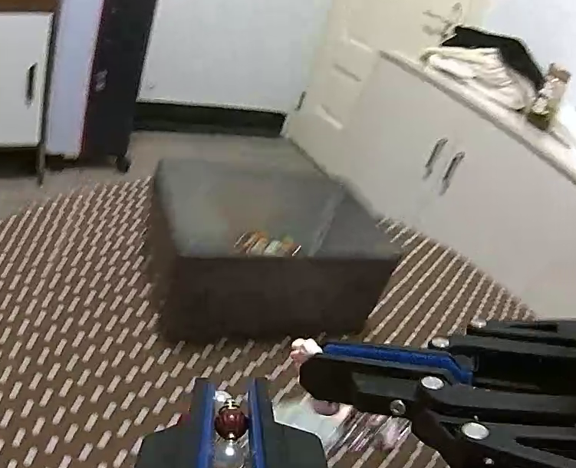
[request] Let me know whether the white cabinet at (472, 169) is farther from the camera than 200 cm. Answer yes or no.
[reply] No
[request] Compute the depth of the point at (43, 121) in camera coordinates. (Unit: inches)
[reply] 55.5 in
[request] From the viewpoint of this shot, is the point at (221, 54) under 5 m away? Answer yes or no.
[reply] Yes
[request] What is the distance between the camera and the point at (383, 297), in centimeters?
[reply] 36.2 cm
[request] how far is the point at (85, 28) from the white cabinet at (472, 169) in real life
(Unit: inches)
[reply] 48.6 in
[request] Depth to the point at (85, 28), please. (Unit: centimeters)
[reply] 134.5 cm
